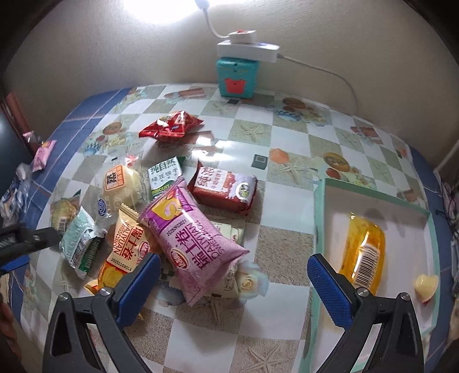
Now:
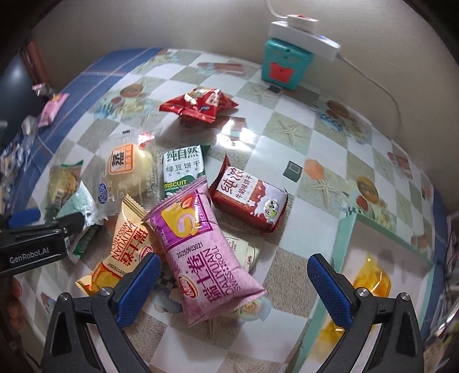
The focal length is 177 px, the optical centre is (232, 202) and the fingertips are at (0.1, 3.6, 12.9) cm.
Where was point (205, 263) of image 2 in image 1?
[190, 234]
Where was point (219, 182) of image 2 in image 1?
[195, 180]
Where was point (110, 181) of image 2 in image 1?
[107, 196]
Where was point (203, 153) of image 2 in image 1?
[180, 163]
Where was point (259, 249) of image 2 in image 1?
[243, 229]
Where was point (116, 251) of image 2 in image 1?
[117, 247]
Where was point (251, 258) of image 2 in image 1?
[235, 236]
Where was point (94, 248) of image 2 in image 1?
[98, 261]
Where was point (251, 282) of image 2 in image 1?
[233, 245]
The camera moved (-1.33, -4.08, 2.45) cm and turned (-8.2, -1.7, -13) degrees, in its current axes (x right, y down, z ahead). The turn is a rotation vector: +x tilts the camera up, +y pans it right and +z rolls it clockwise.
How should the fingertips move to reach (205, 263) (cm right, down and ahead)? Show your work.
Match in image 1: (190, 234)
Lens distortion: small
Corrected for the turn = (190, 234) rotated by (8.2, 1.7, 13) degrees = (193, 199)
Shift in y = 199 - 263 = -64 px
Pixels from centre = 199 - 202 = -3 px
Depth = (focal length * move down - pixels from centre * move ahead) / shift = (177 * (-4.08) - (-3) * 2.45) / (-64) = (-722.16 - (-7.35)) / (-64) = -714.81 / (-64) = 11.2 cm
Right of the camera: about -1.8 cm
Down from the camera: about 4.1 cm
Offset = (right, down, depth) - fingertips = (-1.8, 4.1, 11.2) - (0.1, 3.6, 12.9) = (-1.9, 0.5, -1.7) cm
Between the fingers? yes
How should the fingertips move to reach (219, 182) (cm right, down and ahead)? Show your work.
Match in image 1: (195, 180)
Lens distortion: small
Corrected for the turn = (195, 180) rotated by (8.2, 1.7, 13) degrees = (208, 147)
Shift in y = 147 - 182 = -35 px
Pixels from centre = 147 - 202 = -55 px
Depth = (focal length * move down - pixels from centre * move ahead) / shift = (177 * (-4.08) - (-55) * 2.45) / (-35) = (-722.16 - (-134.75)) / (-35) = -587.41 / (-35) = 16.8 cm
Right of the camera = (x - centre x) * depth / focal length = (219 - 232) * 16.8 / 177 = -1.2 cm
Down from the camera = (y - centre y) * depth / focal length = (182 - 202) * 16.8 / 177 = -1.9 cm
Offset = (right, down, depth) - fingertips = (-1.2, -1.9, 16.8) - (0.1, 3.6, 12.9) = (-1.3, -5.5, 3.9) cm
Between the fingers? no
